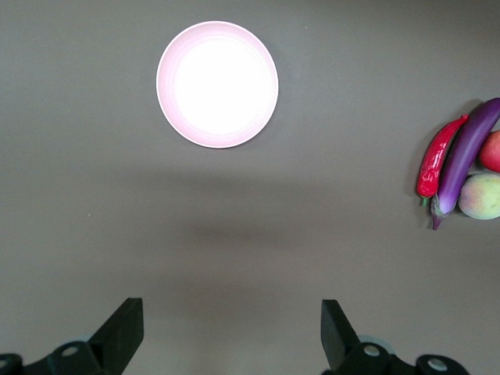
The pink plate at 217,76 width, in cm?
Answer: That'd be about 19.7 centimeters.
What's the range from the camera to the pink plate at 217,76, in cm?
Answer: About 50.3 centimeters.
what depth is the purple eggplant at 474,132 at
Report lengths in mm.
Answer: 513 millimeters or so.
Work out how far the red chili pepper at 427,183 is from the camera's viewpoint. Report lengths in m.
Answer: 0.544 meters or so.
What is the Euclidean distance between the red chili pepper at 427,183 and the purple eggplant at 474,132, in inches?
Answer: They're about 4.4 inches apart.
